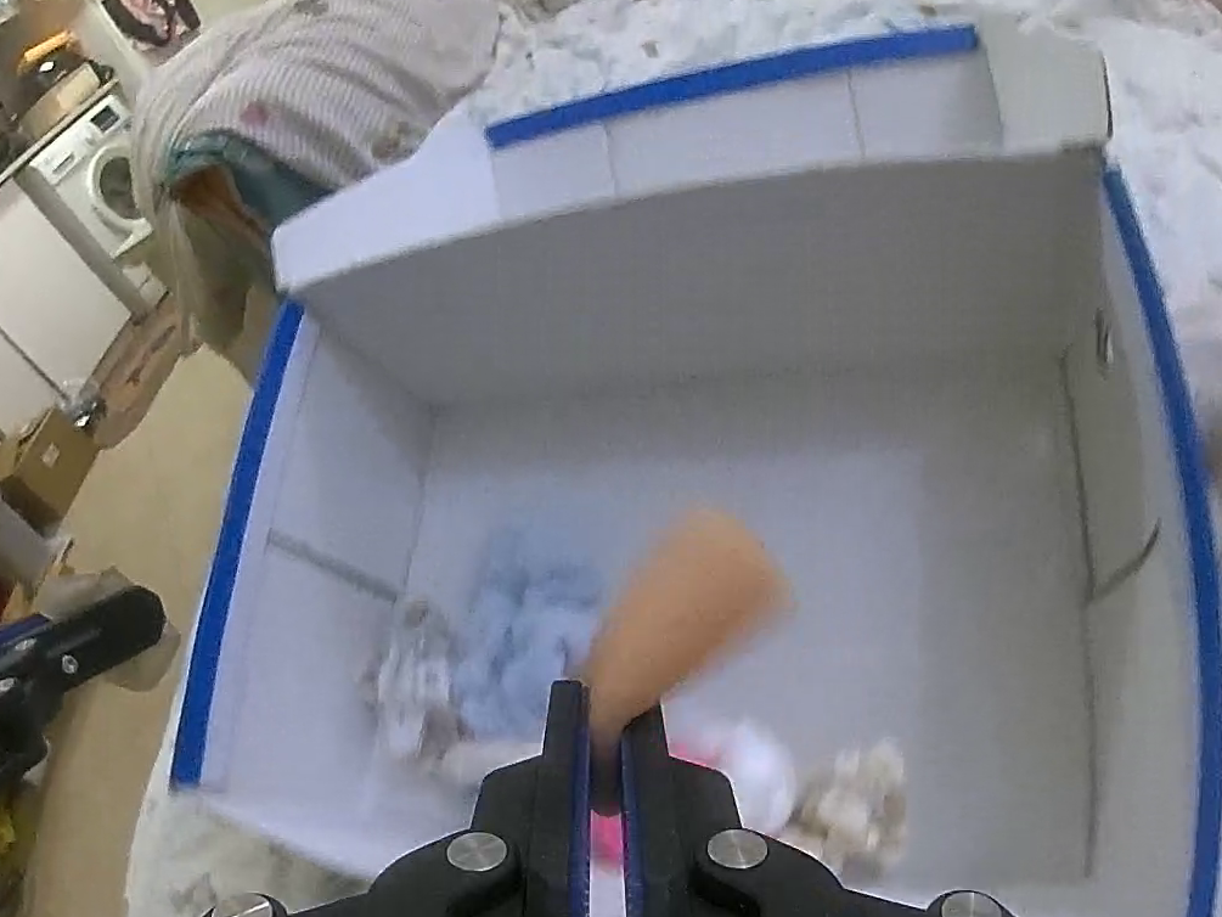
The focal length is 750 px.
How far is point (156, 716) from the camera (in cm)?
118.2
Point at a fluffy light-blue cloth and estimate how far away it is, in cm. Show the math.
Pixel: (538, 603)
Opposite edges: (499, 738), (552, 544)
Size in the image = √((552 − 499)² + (738 − 544)²) = 201 px
Physical size ≈ 8.4 cm
Distance = focal length × physical size / size in the image = 750 × 8.4 / 201 = 31.3 cm
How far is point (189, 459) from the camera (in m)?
1.624
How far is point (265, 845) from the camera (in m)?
0.335
